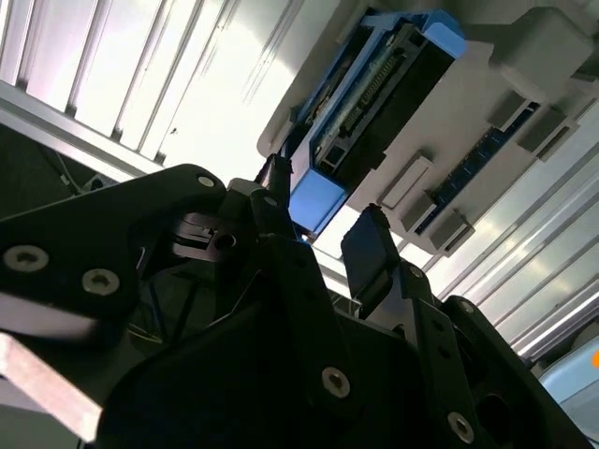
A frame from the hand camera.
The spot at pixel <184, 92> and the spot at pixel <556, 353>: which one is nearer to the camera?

spot at pixel <184, 92>

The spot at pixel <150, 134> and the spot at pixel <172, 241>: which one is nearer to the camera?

spot at pixel <172, 241>

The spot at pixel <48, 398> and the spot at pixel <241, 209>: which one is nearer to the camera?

spot at pixel <48, 398>

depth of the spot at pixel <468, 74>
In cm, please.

28.4

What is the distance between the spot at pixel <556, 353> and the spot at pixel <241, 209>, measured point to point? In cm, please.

49.1

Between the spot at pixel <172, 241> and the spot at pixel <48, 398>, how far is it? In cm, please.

4.6

